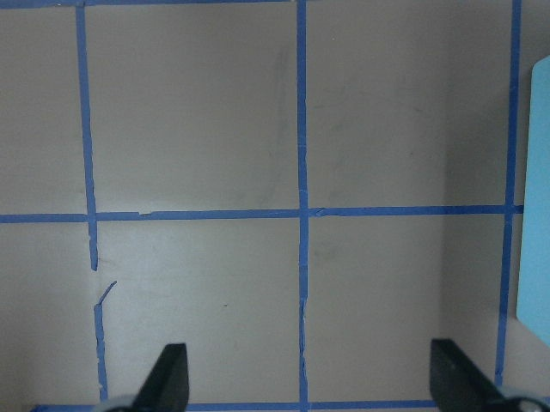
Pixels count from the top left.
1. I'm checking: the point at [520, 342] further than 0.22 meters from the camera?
yes
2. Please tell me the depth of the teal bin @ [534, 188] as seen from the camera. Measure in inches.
17.1 inches
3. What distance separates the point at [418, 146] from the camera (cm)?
45.0 centimeters
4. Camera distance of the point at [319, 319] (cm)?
47.6 centimeters
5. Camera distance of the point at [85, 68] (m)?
0.441 meters
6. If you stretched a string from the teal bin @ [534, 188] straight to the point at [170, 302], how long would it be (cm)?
43.4 centimeters
